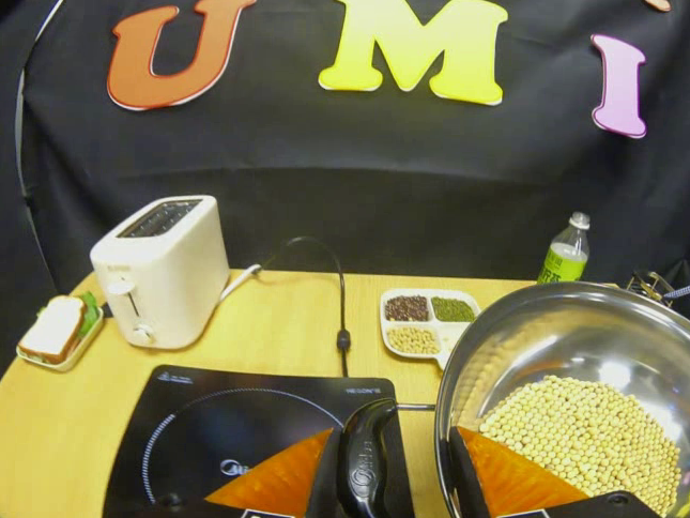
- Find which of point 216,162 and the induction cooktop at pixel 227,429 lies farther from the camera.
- The more distant is point 216,162.
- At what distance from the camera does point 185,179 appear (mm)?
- Its depth is about 606 mm.
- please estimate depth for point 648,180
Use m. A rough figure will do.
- Close to 0.51 m.
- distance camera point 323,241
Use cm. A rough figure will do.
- Somewhere near 67 cm.
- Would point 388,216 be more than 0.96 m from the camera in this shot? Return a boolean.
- false
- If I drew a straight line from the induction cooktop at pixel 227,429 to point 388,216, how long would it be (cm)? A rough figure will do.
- Best guess: 51 cm.
